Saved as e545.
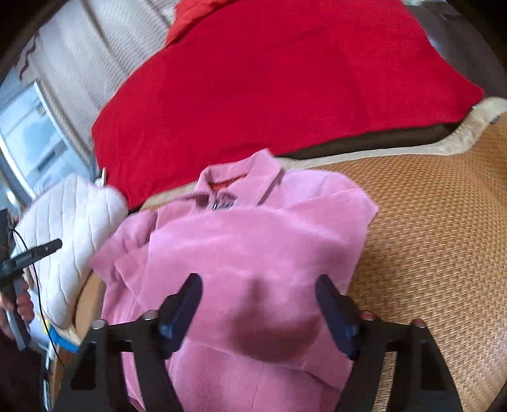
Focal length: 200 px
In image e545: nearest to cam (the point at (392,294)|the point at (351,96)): The point at (392,294).
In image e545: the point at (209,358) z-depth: 15.5 centimeters.
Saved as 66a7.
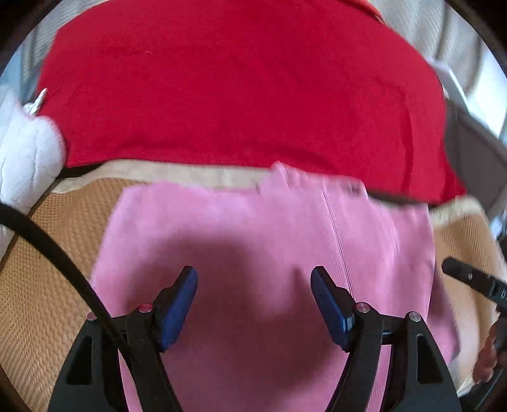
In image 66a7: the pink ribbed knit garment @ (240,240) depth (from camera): 18.1 centimeters.
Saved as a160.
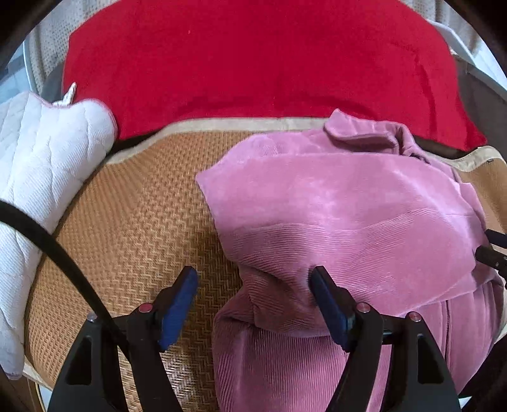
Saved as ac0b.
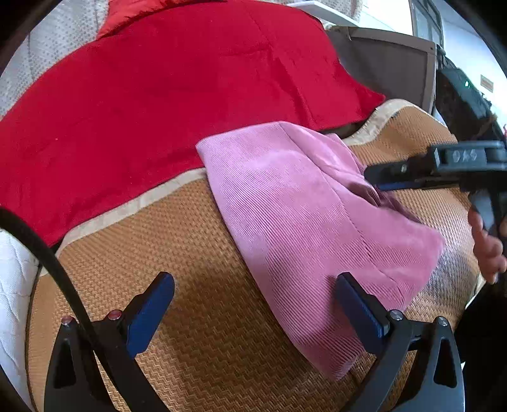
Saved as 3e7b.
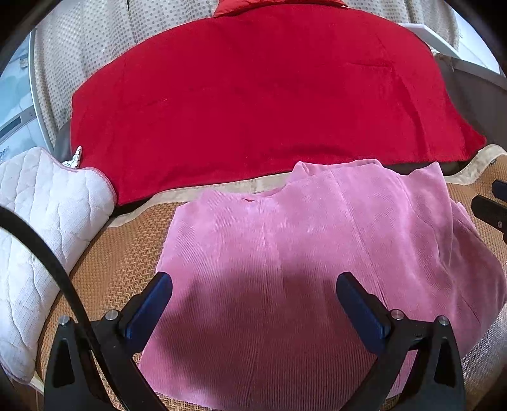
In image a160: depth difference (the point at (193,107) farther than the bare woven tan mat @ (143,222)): 12.9 centimeters.
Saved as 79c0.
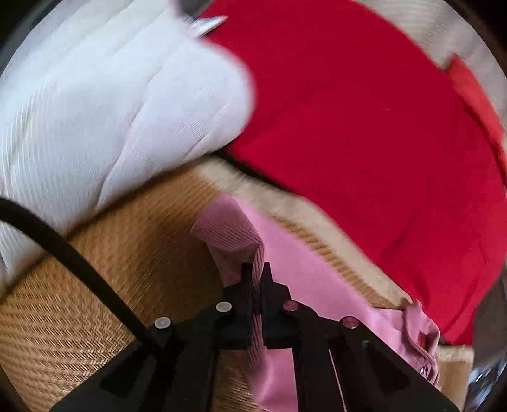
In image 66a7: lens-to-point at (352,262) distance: 16.6 centimeters.
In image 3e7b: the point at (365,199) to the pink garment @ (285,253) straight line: 10.7 centimeters.
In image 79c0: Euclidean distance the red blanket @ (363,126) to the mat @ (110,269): 39.2 centimeters.
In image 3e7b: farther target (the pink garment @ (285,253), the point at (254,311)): The pink garment @ (285,253).
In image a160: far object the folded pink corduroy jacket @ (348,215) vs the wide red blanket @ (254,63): The wide red blanket.
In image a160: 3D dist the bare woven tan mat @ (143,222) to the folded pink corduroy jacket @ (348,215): 21.0 centimeters.
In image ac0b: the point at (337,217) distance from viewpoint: 13.0 centimeters.
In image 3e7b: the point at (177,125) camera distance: 37.8 centimeters.
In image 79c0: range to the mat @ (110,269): 13.2 centimeters.
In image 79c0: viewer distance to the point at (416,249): 29.5 centimeters.
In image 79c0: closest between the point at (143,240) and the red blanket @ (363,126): The point at (143,240).
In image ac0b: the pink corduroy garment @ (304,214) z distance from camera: 13.3 centimeters.
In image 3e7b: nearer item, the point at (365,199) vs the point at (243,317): The point at (243,317).
